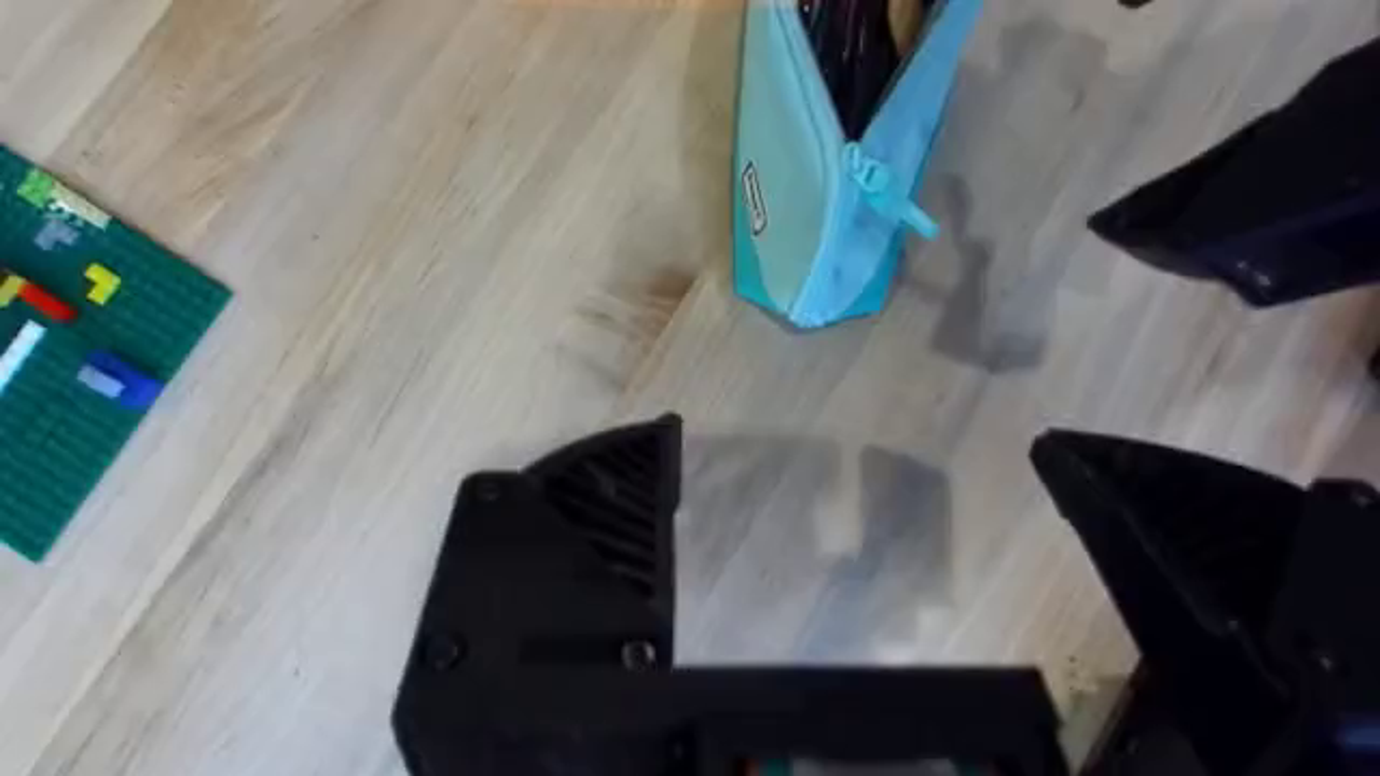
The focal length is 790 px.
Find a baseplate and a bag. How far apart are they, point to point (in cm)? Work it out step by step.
Baseplate: at (65, 427), depth ~ 39.2 cm
Bag: at (826, 184), depth ~ 32.5 cm
Gap across the image ~ 38.2 cm
Depth gap = 39.2 - 32.5 = 6.7 cm
Straight-line distance = sqrt(gap across the image**2 + depth gap**2) = sqrt(38.2**2 + 6.7**2) = 38.8 cm
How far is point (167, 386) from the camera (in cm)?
39.8
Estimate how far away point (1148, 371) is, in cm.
40.6
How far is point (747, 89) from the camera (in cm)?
37.4
